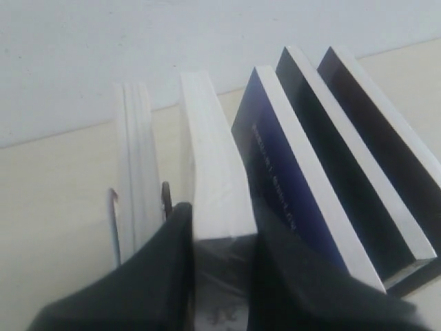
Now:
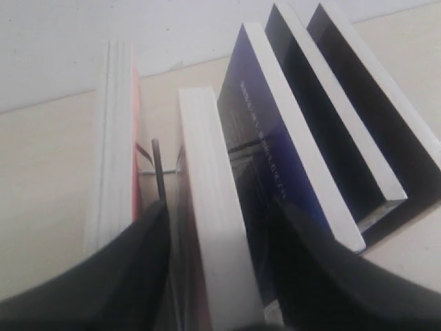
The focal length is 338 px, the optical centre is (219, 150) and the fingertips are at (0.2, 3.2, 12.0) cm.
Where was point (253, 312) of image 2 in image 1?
out of view
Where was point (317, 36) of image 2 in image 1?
[327, 77]
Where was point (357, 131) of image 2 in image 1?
[374, 174]
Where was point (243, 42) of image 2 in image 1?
[255, 85]
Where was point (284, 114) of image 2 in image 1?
[298, 154]
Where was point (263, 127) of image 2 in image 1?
[276, 170]
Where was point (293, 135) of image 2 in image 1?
[308, 176]
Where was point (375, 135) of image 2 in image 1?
[394, 180]
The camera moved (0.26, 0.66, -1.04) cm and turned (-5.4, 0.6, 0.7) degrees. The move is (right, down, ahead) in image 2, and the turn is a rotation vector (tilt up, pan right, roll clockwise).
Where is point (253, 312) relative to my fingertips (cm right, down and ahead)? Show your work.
In image 1: out of view, so can't triangulate
Depth by eye: about 10.4 cm
Right of the camera = (x - centre x) * depth / focal length = (253 - 219) * 10.4 / 338 = 1.0 cm
Down from the camera = (y - centre y) * depth / focal length = (312 - 150) * 10.4 / 338 = 5.0 cm
Offset = (right, down, depth) - fingertips = (1.0, 5.0, 10.4) - (0.2, 3.2, 12.0) = (0.8, 1.8, -1.6) cm
Between the fingers? maybe
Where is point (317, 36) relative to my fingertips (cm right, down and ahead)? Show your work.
In image 1: (327, 77)
Lens distortion: small
Without the rotation = (327, 77) rotated by (5.4, -0.6, -0.7) degrees = (325, 42)
Disparity in x = 325 - 317 = 8 px, too small to triangulate
Depth by eye: about 22.5 cm
Right of the camera = (x - centre x) * depth / focal length = (317 - 219) * 22.5 / 338 = 6.5 cm
Down from the camera = (y - centre y) * depth / focal length = (36 - 150) * 22.5 / 338 = -7.6 cm
Offset = (right, down, depth) - fingertips = (6.5, -7.6, 22.5) - (0.2, 3.2, 12.0) = (6.3, -10.8, 10.5) cm
Between the fingers? no
